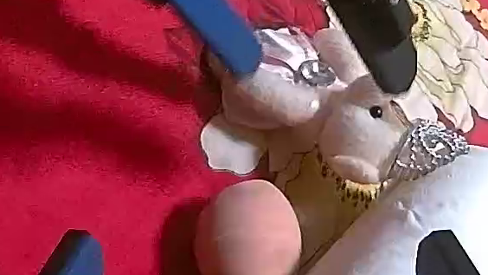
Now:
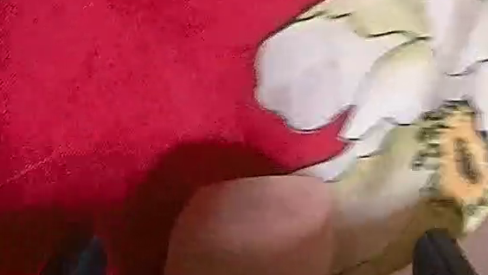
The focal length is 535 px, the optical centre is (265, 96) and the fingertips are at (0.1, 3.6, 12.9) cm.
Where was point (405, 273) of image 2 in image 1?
[359, 226]
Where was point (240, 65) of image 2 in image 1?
[194, 151]
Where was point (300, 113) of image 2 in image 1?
[239, 166]
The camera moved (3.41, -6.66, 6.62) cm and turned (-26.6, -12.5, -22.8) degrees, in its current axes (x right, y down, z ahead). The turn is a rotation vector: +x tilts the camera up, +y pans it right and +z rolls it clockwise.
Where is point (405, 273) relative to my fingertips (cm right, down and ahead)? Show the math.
Match in image 1: (359, 226)
Lens distortion: significant, but it mostly cancels in the depth
Without the rotation = (359, 226) rotated by (26.6, 12.5, 22.8) degrees = (471, 31)
Shift in y = 31 - 273 = -242 px
Pixels from centre = 31 - 96 = -65 px
Depth = (focal length × move down - pixels from centre × move ahead) / shift = (535 × (-6.66) - (-65) × 6.62) / (-242) = (-3563.1 - (-430.3)) / (-242) = -3132.8 / (-242) = 12.9 cm
Right of the camera ≈ 3.6 cm
Down from the camera ≈ 4.6 cm
Offset = (right, down, depth) - fingertips = (3.6, 4.6, 12.9) - (0.1, 3.6, 12.9) = (3.5, 1.0, 0.0) cm
Would the fingertips close on that exact spot? maybe
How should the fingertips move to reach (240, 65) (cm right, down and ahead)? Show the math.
Match in image 1: (194, 151)
Lens distortion: small
Without the rotation = (194, 151) rotated by (26.6, 12.5, 22.8) degrees = (345, -111)
Shift in y = -111 - 65 = -176 px
Pixels from centre = -111 - 96 = -207 px
Depth = (focal length × move down - pixels from centre × move ahead) / shift = (535 × (-6.66) - (-207) × 6.62) / (-176) = (-3563.1 - (-1370.34)) / (-176) = -2192.76 / (-176) = 12.5 cm
Right of the camera = (x - centre x) × depth / focal length = (240 - 265) × 12.5 / 535 = -0.6 cm
Down from the camera = (y - centre y) × depth / focal length = (65 - 96) × 12.5 / 535 = -0.7 cm
Offset = (right, down, depth) - fingertips = (-0.6, -0.7, 12.5) - (0.1, 3.6, 12.9) = (-0.7, -4.3, -0.4) cm
Would the fingertips close on that exact spot? no
